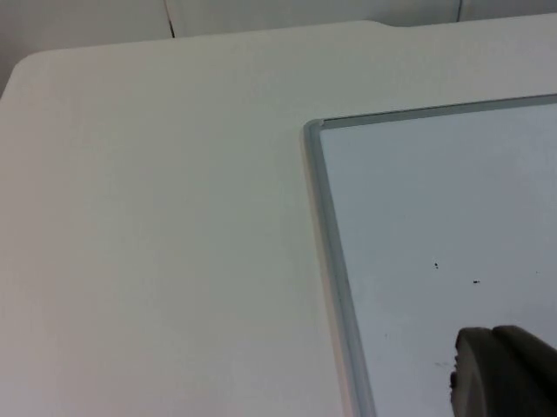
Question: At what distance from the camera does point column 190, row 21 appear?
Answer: I'd estimate 73.3 cm.

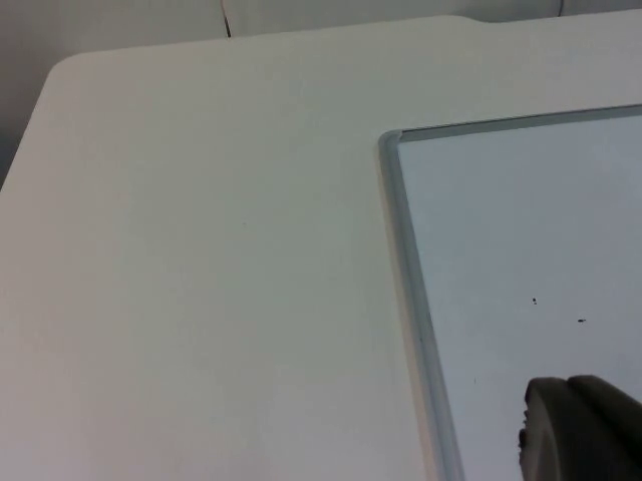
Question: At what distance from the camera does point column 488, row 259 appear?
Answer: I'd estimate 48.9 cm.

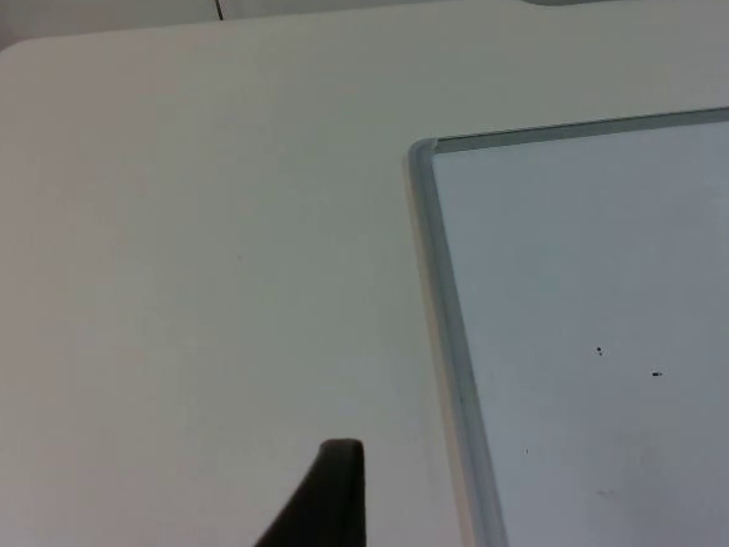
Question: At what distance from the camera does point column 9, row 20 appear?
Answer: I'd estimate 73.2 cm.

